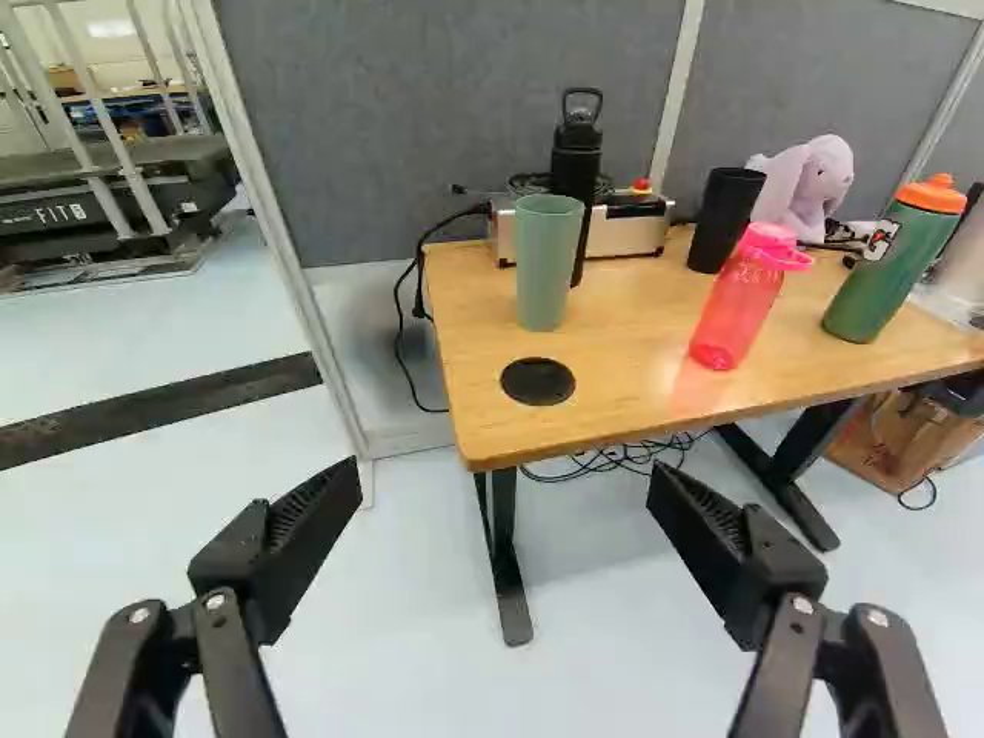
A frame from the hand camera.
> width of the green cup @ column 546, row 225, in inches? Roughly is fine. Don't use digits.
Three inches.
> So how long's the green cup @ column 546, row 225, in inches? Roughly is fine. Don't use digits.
Seven inches.
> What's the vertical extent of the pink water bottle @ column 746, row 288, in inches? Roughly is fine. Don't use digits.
Seven inches.
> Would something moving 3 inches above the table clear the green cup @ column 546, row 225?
Nope.
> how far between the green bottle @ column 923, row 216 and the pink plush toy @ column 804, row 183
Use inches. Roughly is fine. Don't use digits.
Fifteen inches.
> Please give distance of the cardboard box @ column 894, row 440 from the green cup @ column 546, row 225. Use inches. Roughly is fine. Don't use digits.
Fifty-four inches.
